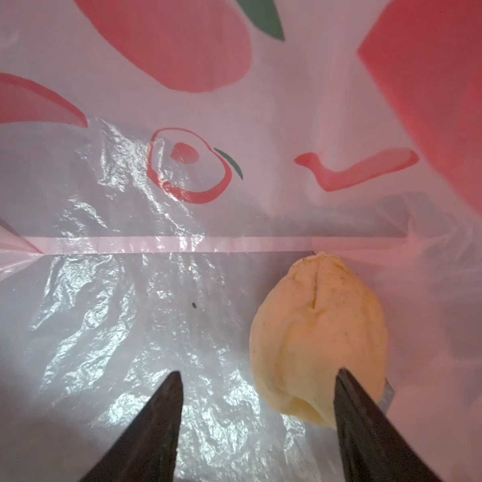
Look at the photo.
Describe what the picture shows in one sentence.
A pale, lumpy, roundish object rests on shiny translucent plastic printed with red and green shapes, with two dark gripper fingers at the bottom edge.

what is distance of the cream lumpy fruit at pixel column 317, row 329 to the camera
Roughly 12.6 cm.

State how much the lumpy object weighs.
Can't tell from the photo.

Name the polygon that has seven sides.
Heptagon

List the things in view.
A cream lumpy object, printed plastic, two dark gripper fingers.

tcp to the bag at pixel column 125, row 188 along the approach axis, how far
11.0 cm ahead.

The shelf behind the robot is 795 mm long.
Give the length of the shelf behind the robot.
795 mm

